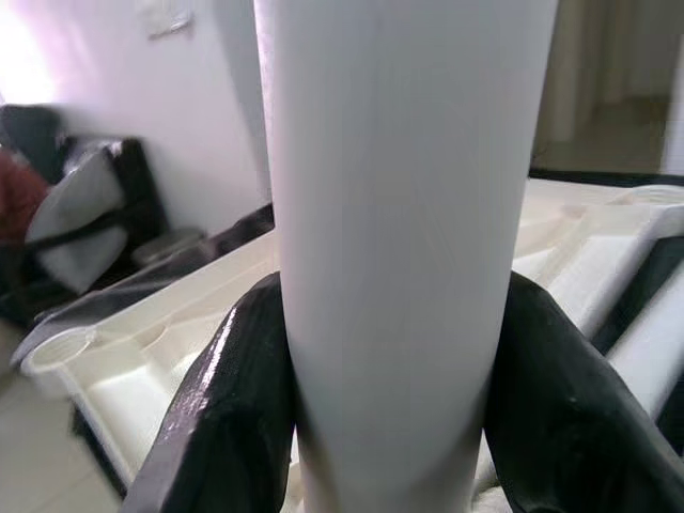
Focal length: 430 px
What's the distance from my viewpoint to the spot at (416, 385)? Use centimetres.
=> 6.1 centimetres
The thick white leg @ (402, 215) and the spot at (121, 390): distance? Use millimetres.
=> 328 millimetres
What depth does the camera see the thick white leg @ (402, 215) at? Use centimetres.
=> 5.5 centimetres
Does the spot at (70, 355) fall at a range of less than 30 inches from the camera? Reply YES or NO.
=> YES
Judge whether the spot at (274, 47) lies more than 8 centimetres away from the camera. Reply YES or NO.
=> NO
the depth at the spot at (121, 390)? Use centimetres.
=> 31.2 centimetres
